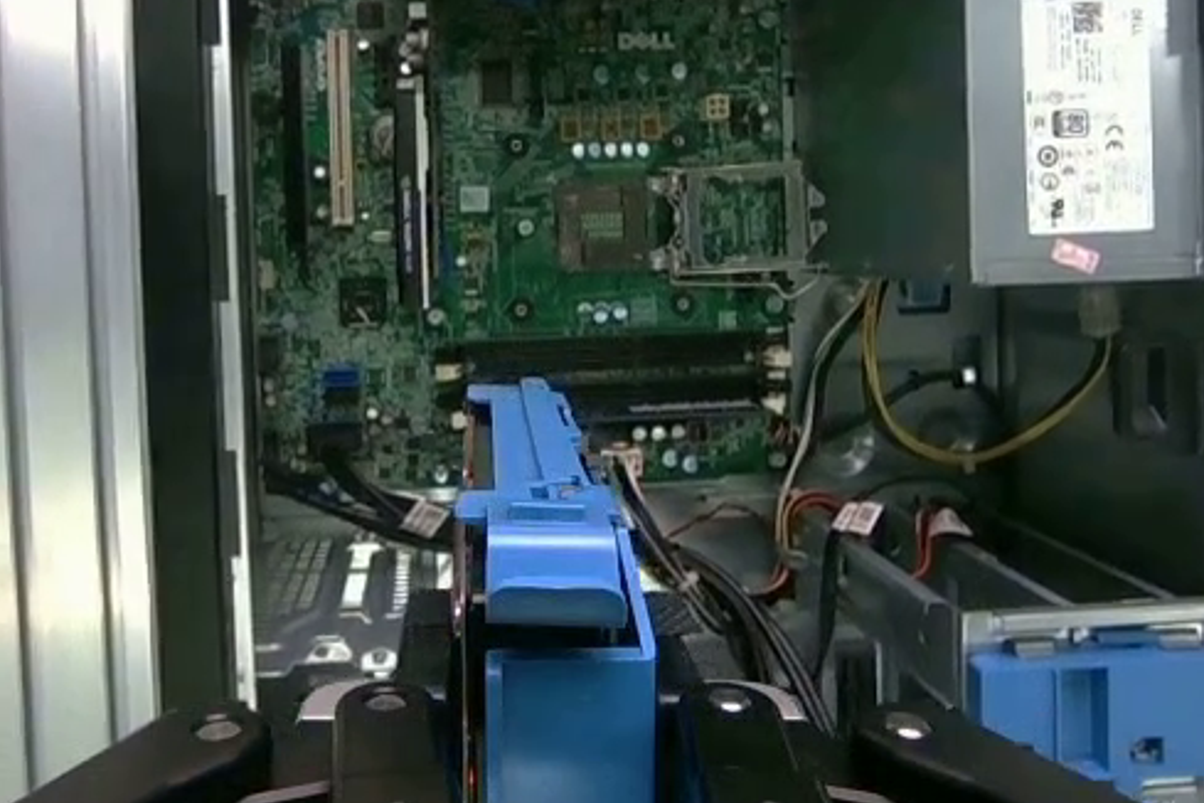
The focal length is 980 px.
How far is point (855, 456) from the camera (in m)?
0.46
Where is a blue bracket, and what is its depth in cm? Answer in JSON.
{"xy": [567, 644], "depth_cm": 12.7}
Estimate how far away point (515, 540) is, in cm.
13.1
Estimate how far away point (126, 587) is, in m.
0.46
